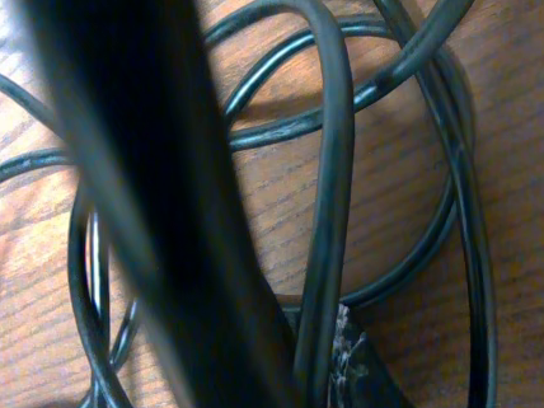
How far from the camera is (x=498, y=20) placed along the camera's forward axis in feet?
0.265

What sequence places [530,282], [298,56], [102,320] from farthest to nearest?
[102,320] > [298,56] > [530,282]

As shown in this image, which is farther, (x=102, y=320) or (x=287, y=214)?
(x=102, y=320)

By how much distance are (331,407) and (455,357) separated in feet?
0.121

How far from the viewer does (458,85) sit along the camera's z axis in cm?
8.3

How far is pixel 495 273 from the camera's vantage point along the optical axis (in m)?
0.080

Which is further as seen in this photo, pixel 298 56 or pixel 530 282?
pixel 298 56

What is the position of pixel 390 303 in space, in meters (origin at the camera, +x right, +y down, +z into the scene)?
(0.027, 0.022, 0.090)

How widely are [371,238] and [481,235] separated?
0.078 ft

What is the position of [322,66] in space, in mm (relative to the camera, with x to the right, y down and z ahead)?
(11, -31, 92)

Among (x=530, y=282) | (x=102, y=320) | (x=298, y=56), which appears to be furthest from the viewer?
(x=102, y=320)

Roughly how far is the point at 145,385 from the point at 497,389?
0.095m

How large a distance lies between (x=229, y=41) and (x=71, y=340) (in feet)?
0.351

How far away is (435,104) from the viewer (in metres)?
0.084

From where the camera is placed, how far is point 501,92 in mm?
80

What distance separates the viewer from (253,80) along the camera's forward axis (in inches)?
4.25

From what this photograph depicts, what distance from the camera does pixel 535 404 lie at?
0.248ft

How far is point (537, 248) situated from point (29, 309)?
15.8 cm

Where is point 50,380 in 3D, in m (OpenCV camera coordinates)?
(-0.074, 0.059, 0.145)

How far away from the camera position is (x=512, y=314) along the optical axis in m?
0.078

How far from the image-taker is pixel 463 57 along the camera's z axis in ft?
0.276

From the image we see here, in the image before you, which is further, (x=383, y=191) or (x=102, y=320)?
(x=102, y=320)

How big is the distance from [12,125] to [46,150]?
0.023 metres
